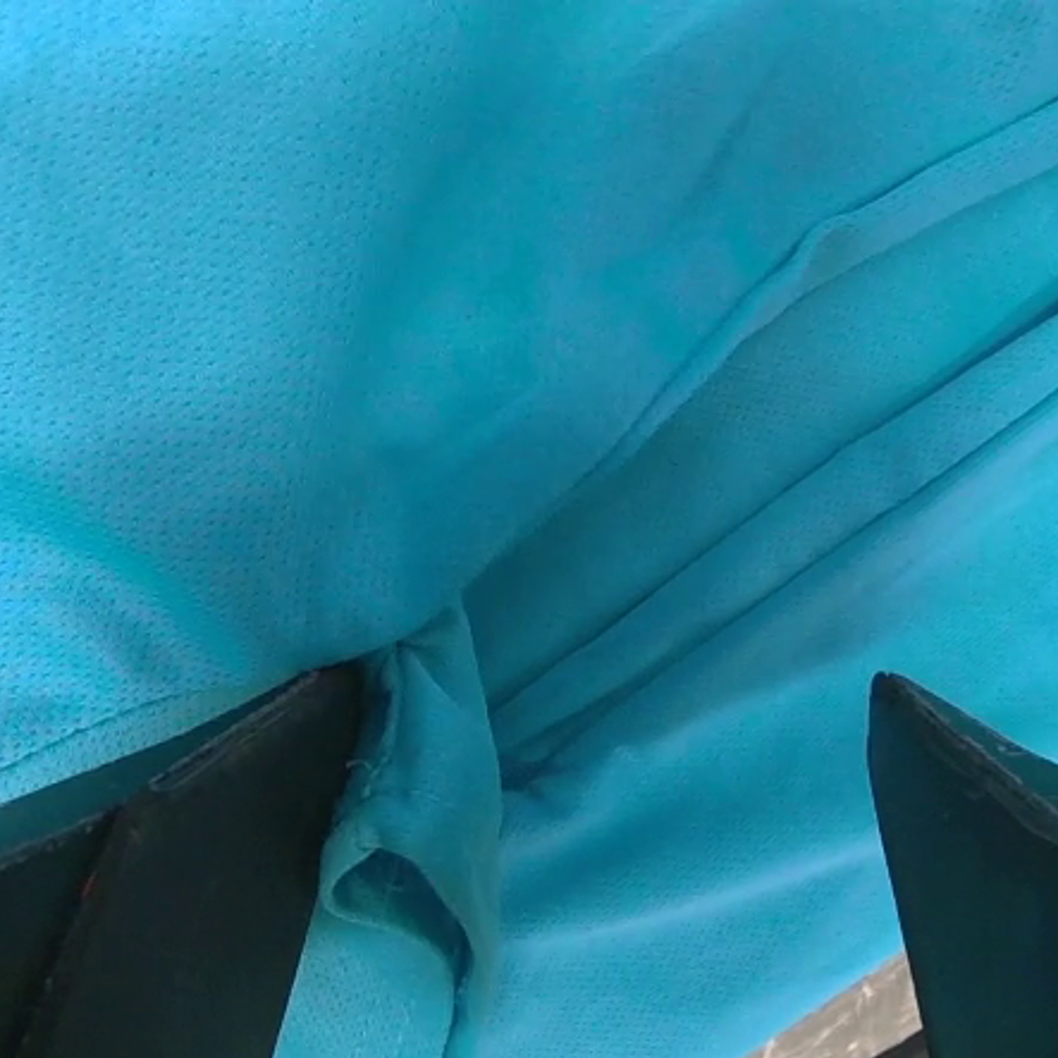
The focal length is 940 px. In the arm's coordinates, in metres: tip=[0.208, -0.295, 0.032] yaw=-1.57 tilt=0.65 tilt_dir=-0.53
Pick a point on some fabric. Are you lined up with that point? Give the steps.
Fabric: at (636, 371)
Spot straight below the gripper: (576, 646)
Gap right in the image ≈ 0.009 m
Gap up in the image ≈ 0.048 m
Image right, in the arm's axes = (cos(yaw), sin(yaw)) = (cos(-1.57), sin(-1.57)) = (0.001, -1.000)
Image up, in the arm's axes = (-sin(yaw), cos(yaw)) = (1.000, 0.001)
Move = gap right × image right + gap up × image up = 0.009 × (0.001, -1.000) + 0.048 × (1.000, 0.001) = (0.048, -0.009) m
New position = tip + move = (0.208, -0.295) + (0.048, -0.009) = (0.256, -0.304) m
Length of the move = √(0.048² + (-0.009)²) = 0.049 m
Lined up (within 0.02 m)? 0.049 ≥ 0.02, so no
